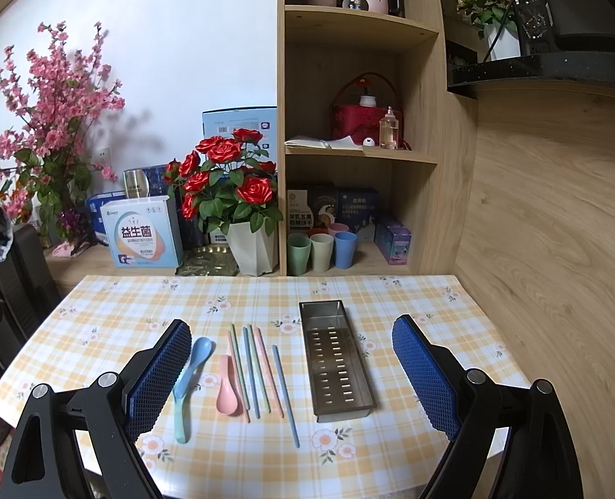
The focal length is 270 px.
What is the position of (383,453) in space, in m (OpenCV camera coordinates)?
(0.119, 0.303, 0.311)

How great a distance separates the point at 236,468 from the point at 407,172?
0.919 metres

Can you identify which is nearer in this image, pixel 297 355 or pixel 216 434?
pixel 216 434

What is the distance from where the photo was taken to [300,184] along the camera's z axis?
3.071ft

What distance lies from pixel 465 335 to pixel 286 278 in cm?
50.1

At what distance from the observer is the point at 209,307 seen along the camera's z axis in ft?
2.054

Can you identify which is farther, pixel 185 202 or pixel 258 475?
pixel 185 202

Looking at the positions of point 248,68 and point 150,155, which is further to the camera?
point 150,155

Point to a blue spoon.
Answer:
(194, 362)

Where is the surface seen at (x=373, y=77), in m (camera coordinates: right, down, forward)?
(0.238, -0.595, 0.787)

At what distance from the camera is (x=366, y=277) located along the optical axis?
0.778 meters

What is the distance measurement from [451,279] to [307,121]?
0.720 m

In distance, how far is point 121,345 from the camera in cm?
46.8

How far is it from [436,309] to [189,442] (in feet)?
2.044

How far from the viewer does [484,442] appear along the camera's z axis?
4.6 centimetres

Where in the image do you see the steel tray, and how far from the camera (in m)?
(337, 359), 0.494 m

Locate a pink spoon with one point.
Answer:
[228, 391]

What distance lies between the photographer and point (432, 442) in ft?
1.041

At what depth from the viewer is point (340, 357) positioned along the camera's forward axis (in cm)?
50.0

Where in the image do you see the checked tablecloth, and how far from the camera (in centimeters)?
[249,464], 29.3 centimeters

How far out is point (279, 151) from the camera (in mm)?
621
